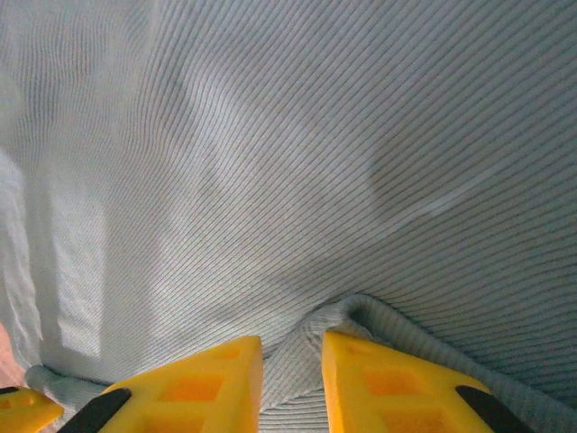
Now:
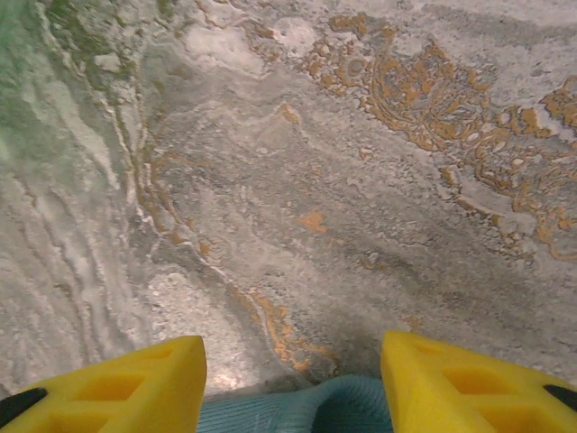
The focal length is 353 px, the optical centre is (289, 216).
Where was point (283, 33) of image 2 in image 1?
out of view
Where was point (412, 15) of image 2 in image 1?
out of view
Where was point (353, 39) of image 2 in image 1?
out of view
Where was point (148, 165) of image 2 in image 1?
out of view
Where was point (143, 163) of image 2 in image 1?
out of view
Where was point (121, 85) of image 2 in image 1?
out of view
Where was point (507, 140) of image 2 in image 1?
out of view
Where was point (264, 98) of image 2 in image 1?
out of view
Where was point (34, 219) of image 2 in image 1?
out of view
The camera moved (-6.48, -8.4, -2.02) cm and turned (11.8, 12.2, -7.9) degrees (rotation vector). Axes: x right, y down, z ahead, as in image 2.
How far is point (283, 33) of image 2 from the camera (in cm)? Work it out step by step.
Same point in image 1: out of view, so can't triangulate
Depth ≈ 12.5 cm
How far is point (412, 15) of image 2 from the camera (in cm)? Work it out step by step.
Same point in image 1: out of view, so can't triangulate
Depth ≈ 10.7 cm
